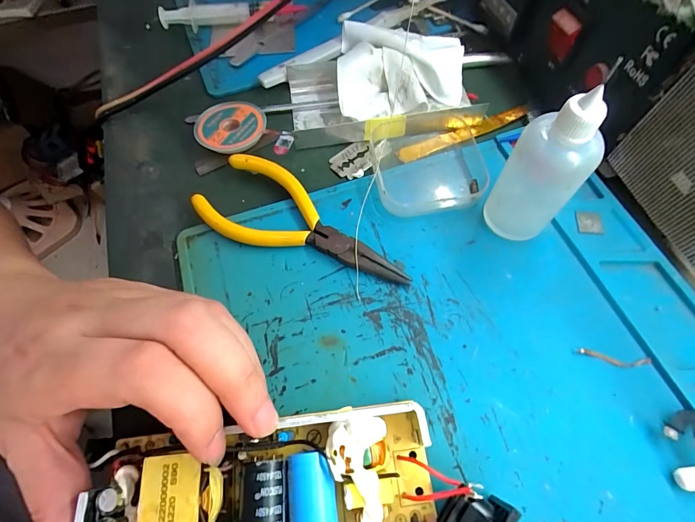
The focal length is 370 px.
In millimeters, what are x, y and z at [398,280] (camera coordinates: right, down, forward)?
(27, 10, 193)

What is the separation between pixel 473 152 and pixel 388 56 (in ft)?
0.29

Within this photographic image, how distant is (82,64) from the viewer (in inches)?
45.61

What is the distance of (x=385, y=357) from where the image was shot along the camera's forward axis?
7.07 inches

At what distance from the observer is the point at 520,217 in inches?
7.45

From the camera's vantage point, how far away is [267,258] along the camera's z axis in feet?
0.68

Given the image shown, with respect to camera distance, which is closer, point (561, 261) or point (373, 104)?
point (561, 261)

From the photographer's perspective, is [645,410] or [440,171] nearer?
[645,410]

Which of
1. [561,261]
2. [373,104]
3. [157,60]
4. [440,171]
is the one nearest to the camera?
[561,261]

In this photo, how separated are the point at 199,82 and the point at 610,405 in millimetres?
322

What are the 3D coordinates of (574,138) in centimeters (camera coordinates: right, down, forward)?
(9.2, -4.9, 14.8)

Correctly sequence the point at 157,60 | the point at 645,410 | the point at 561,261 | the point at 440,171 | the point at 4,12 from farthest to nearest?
the point at 4,12, the point at 157,60, the point at 440,171, the point at 561,261, the point at 645,410

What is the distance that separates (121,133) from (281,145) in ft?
0.36

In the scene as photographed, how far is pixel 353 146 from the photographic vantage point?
0.24 metres

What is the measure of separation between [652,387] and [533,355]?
52mm

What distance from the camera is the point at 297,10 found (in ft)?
0.95

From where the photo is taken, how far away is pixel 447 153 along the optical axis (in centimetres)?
23.3

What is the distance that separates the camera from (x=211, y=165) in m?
0.24

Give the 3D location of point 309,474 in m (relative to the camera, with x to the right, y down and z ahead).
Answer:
(-0.014, 0.081, 0.139)

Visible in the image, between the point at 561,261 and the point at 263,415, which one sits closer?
the point at 263,415

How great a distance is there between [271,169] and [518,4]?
187 millimetres

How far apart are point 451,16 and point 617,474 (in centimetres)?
32.0

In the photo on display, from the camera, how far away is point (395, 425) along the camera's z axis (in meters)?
0.16
